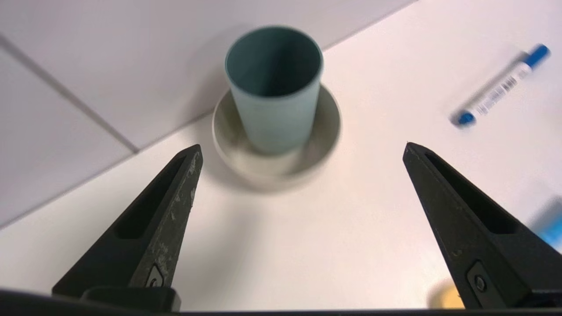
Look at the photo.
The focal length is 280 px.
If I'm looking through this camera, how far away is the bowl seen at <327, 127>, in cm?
about 29.1 cm
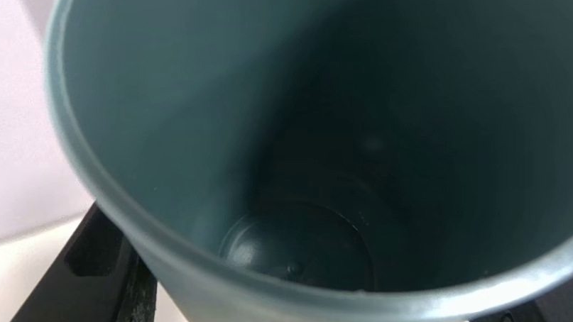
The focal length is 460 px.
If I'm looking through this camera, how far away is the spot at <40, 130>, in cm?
about 24.8 cm
